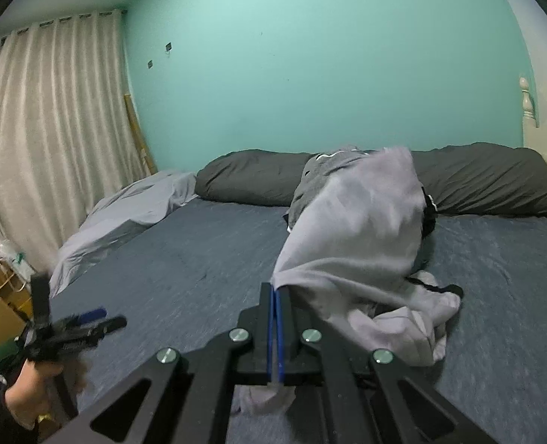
Q: Please report the distance between the lens and the point at (210, 44).
A: roughly 1142mm
Q: The point at (191, 63) vs the point at (341, 347), which is nearer the lens?
A: the point at (341, 347)
Q: distance camera the point at (178, 120)
A: roughly 1589mm
Q: Estimate the camera's range to the point at (431, 373).
A: roughly 272mm
